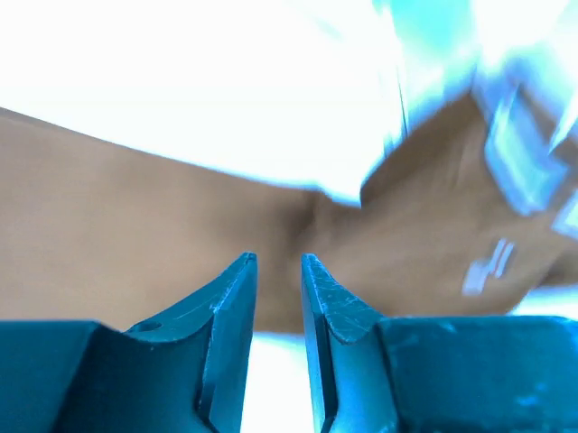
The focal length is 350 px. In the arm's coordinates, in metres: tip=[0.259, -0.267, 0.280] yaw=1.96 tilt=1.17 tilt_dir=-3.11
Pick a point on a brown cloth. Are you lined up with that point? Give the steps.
Brown cloth: pixel (113, 230)
Where the gripper would land if lowered vertically: (117, 270)
Error right in the picture ≈ -0.007 m
Error up in the picture ≈ 0.042 m
Picture right, in the arm's axes = (cos(yaw), sin(yaw)) = (cos(1.96), sin(1.96)) = (-0.379, 0.925)
Picture up, in the arm's axes = (-sin(yaw), cos(yaw)) = (-0.925, -0.379)
Move = error right × picture right + error up × picture up = -0.007 × (-0.379, 0.925) + 0.042 × (-0.925, -0.379) = (-0.036, -0.022) m
Target = tip + move = (0.259, -0.267) + (-0.036, -0.022) = (0.223, -0.289) m
Length of the move = √((-0.036)² + (-0.022)²) = 0.042 m
Lined up (within 0.02 m)? 0.042 ≥ 0.02, so no
